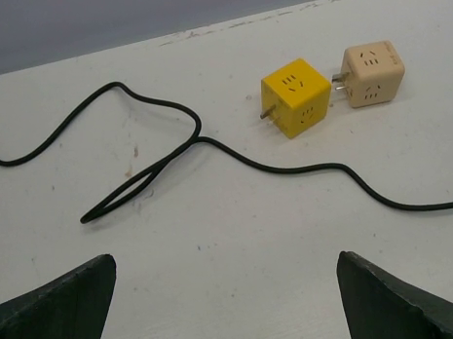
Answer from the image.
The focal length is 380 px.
If x increases rightward in the image, is the image x of the yellow cube @ (294, 93) minus the image x of the beige plug @ (370, 76) negative or positive?
=> negative
For the beige plug @ (370, 76) to come late in a sideways sweep across the picture, which side should the sweep start on, left or right?
=> left
